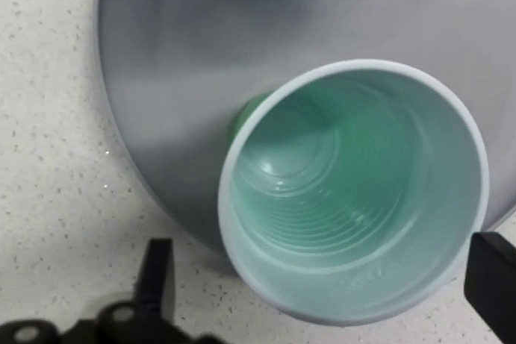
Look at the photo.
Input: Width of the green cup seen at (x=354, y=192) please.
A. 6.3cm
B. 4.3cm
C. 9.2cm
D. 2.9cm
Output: C. 9.2cm
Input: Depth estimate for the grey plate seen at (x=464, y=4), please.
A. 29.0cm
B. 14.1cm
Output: A. 29.0cm
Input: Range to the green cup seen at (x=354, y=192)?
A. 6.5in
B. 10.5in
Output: B. 10.5in
